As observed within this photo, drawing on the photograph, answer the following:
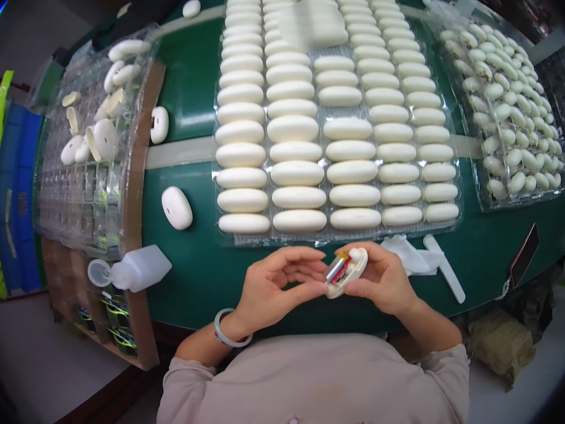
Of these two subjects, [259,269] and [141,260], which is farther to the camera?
[141,260]

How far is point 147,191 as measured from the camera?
0.337 m

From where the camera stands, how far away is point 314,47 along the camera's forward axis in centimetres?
28.7

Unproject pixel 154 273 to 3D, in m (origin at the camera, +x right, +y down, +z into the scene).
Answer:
(-0.197, 0.097, 0.288)

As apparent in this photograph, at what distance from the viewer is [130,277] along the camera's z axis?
0.245 metres

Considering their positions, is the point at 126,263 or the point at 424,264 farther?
the point at 424,264

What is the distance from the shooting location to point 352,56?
297mm

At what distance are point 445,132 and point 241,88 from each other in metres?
0.335

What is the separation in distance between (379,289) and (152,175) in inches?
15.42

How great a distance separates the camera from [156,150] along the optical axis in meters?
0.333

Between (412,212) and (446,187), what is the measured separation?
7.5cm

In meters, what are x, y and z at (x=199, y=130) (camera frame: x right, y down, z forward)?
(-0.140, -0.137, 0.333)

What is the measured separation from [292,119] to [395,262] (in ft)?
0.740

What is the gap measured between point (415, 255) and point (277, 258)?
22.1 centimetres

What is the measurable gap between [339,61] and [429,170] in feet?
0.727

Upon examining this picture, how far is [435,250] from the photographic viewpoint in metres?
0.284

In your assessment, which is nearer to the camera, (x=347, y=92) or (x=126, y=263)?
(x=126, y=263)

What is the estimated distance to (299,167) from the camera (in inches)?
10.77

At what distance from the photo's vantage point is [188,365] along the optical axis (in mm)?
255

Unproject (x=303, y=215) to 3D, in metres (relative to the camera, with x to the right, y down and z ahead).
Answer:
(0.027, 0.004, 0.279)

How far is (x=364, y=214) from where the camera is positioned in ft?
0.898
